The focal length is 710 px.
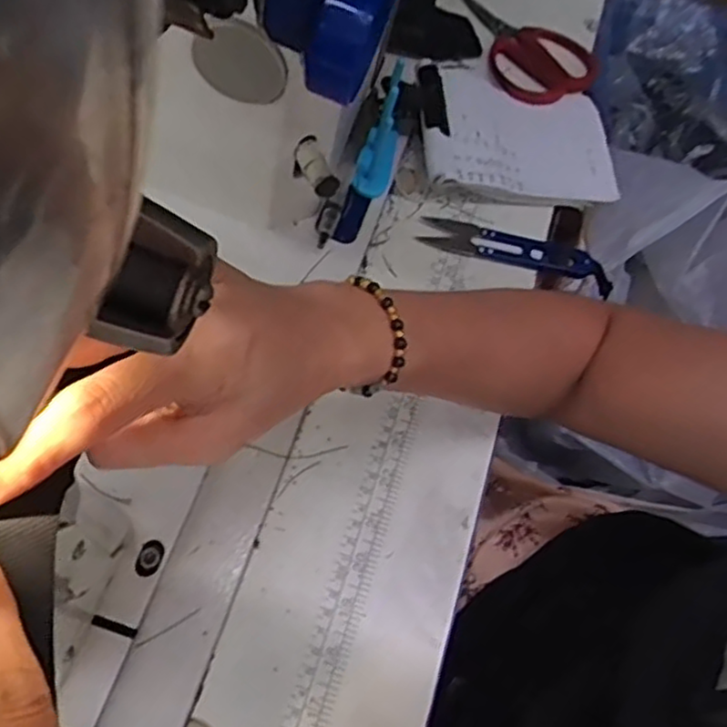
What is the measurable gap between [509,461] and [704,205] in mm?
299

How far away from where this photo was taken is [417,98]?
504mm

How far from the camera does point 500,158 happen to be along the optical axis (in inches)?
19.86

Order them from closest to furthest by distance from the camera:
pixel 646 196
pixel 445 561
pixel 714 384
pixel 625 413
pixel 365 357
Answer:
pixel 365 357 < pixel 714 384 < pixel 625 413 < pixel 445 561 < pixel 646 196

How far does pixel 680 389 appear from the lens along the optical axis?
12.92 inches

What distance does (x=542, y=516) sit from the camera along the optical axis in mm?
619

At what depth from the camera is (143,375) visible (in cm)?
18.8

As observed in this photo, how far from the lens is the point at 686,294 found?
0.72m

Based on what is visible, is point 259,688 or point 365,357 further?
point 259,688

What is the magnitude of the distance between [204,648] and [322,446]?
4.94 inches

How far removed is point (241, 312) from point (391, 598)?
0.23 meters

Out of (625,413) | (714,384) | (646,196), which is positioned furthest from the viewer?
(646,196)

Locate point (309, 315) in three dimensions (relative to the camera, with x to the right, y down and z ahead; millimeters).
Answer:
(-20, -18, 259)

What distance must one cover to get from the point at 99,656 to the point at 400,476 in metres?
0.18

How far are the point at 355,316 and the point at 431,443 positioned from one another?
164 millimetres

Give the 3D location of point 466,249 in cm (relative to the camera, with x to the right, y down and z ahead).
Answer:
(7.1, -7.9, 48.9)

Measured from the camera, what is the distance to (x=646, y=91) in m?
1.04

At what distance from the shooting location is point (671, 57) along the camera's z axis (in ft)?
3.29

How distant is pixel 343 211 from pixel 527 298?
14.6cm

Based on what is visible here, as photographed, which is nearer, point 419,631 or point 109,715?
point 109,715

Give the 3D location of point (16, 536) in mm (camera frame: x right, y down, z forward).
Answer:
(-95, 47, 194)

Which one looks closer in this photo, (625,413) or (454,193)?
(625,413)

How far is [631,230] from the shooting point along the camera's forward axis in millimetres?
668
